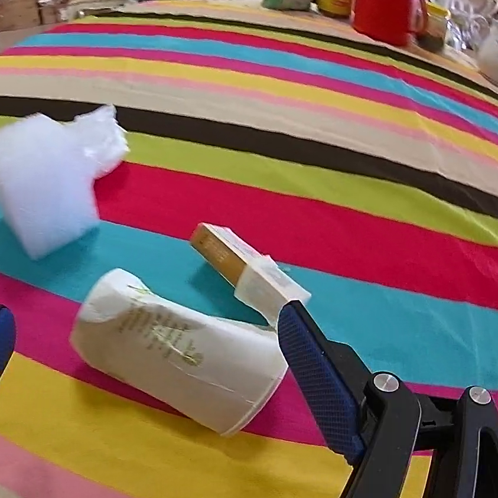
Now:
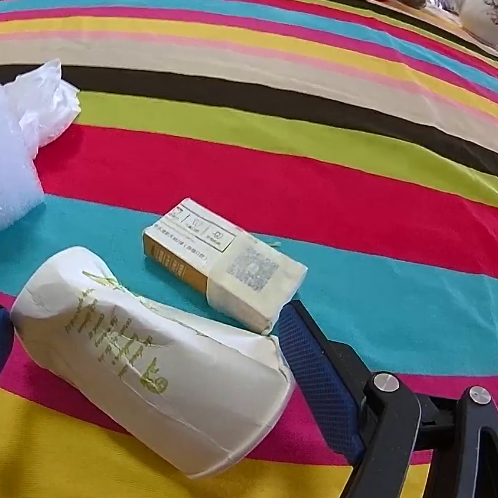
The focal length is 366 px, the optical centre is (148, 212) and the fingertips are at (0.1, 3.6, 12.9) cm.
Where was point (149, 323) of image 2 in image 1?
[186, 315]
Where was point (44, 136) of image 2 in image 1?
[98, 170]
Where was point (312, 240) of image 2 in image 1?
[318, 269]
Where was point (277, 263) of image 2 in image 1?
[290, 282]
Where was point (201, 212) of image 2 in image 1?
[231, 234]
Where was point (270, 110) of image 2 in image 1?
[290, 157]
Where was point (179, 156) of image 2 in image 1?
[211, 194]
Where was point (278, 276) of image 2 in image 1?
[291, 289]
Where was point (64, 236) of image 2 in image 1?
[116, 255]
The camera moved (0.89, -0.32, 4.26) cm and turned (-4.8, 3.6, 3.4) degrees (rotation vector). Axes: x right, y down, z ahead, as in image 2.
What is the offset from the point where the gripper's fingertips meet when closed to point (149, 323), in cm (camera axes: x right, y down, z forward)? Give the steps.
Same point in image 1: (186, 315)
Lens distortion: small
Corrected for the turn = (186, 315) rotated by (4.8, -3.6, -3.4) degrees = (167, 281)
Disparity in y = 281 − 323 = -42 px
Pixels from centre = 281 − 212 = 69 px
Depth = (focal length × move down − pixels from centre × move ahead) ÷ disparity = (366 × (-0.32) − 69 × 4.26) ÷ (-42) = (-117.12 − 293.94) ÷ (-42) = -411.06 ÷ (-42) = 9.8 cm
Right of the camera = (x − centre x) × depth ÷ focal length = (149 − 148) × 9.8 ÷ 366 = 0.0 cm
Down from the camera = (y − centre y) × depth ÷ focal length = (323 − 212) × 9.8 ÷ 366 = 3.0 cm
Offset = (right, down, depth) − fingertips = (0.0, 3.0, 9.8) − (0.1, 3.6, 12.9) = (-0.1, -0.6, -3.1) cm
Between the fingers? maybe
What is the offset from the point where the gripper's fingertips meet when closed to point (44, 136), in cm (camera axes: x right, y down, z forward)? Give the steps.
Same point in image 1: (98, 170)
Lens distortion: too large to triangulate
Depth by eye ≈ 21.4 cm
Right of the camera ≈ -6.4 cm
Down from the camera ≈ -4.7 cm
Offset = (right, down, depth) − fingertips = (-6.4, -4.7, 21.4) − (0.1, 3.6, 12.9) = (-6.5, -8.3, 8.5) cm
Between the fingers? no
